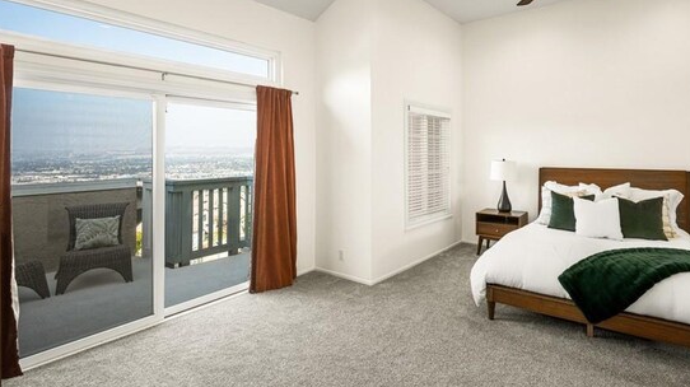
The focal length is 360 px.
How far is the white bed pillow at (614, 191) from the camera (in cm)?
408.2
